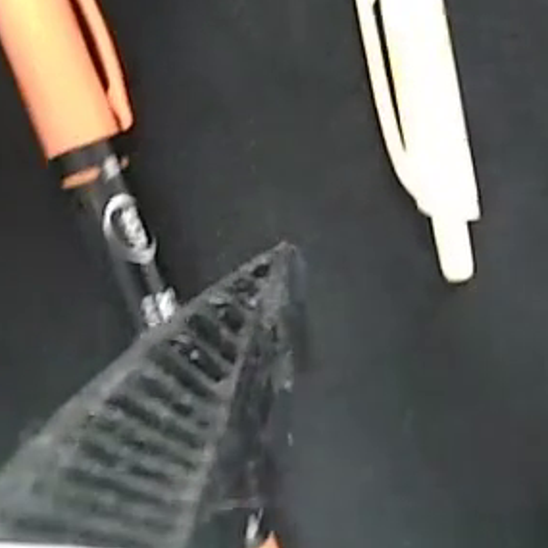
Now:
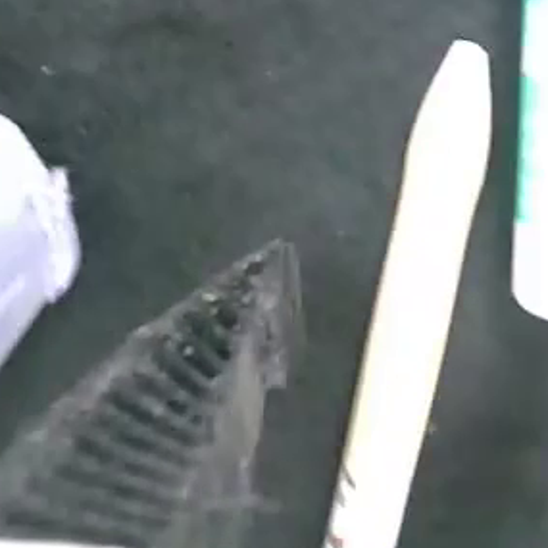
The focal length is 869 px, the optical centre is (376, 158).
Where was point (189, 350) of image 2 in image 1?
on the gripper
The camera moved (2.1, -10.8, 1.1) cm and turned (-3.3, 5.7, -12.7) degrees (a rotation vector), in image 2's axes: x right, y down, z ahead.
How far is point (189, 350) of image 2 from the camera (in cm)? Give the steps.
Same point in image 1: it moves with the camera, so can't triangulate
Estimated depth ≈ 11.0 cm
